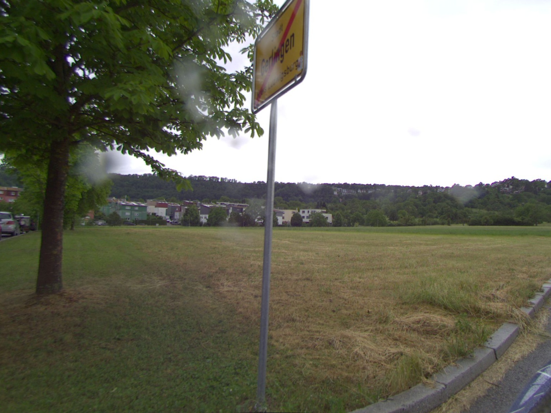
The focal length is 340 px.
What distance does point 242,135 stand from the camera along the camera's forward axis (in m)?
3.83

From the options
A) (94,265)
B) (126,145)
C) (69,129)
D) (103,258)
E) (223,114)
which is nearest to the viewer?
(223,114)

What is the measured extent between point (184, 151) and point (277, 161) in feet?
16.1

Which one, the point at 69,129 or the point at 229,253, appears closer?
the point at 69,129

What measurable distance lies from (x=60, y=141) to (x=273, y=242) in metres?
14.6

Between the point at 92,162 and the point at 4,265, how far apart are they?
2752cm

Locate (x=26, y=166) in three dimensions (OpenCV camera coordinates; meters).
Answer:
(-5.17, -0.80, 7.04)

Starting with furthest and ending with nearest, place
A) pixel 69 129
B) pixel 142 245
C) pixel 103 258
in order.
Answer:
1. pixel 142 245
2. pixel 103 258
3. pixel 69 129

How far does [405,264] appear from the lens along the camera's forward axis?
9495mm

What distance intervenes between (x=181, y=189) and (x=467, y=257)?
10.2 m

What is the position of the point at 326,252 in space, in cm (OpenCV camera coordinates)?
(198, 172, 1329)

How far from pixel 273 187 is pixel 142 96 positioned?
1339mm

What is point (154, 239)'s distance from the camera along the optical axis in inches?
783

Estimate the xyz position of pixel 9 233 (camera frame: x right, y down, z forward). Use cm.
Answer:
(-1733, 166, 2215)

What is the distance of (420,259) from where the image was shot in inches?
421

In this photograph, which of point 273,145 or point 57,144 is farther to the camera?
point 57,144

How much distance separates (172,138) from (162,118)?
157 cm

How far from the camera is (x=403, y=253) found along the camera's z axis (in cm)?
1308

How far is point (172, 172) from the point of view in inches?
220

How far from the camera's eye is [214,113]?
3880 mm

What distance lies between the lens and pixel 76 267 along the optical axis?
316 inches

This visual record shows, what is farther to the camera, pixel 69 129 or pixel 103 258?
pixel 103 258

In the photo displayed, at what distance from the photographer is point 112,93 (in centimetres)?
272
